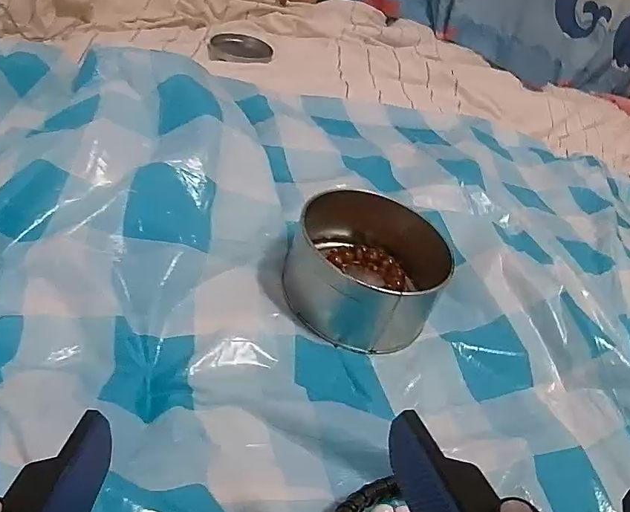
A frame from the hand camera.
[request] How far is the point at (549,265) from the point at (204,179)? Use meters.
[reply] around 0.294 meters
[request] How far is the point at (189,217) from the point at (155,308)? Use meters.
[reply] around 0.063 meters
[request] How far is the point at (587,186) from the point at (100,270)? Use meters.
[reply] around 0.604 meters
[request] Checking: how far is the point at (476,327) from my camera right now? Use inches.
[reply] around 11.8 inches
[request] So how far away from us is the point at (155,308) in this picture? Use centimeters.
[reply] around 24.2 centimeters
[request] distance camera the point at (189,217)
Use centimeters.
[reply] around 27.5 centimeters
